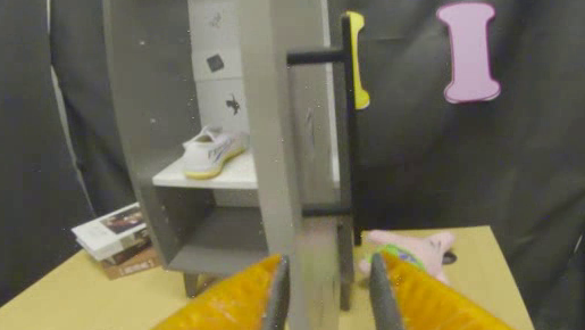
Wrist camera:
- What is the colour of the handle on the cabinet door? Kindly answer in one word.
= Black
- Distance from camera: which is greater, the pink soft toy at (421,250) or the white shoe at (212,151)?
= pink soft toy
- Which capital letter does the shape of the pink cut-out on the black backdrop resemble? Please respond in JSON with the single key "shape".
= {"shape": "I"}
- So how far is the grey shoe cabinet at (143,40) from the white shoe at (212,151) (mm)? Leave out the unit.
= 278
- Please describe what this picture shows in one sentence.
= A gripper with orange fingers is positioned before a small grey cabinet with its door open and a shoe on its shelf, while a soft toy and some boxes rest nearby on a light-coloured table against a black backdrop.
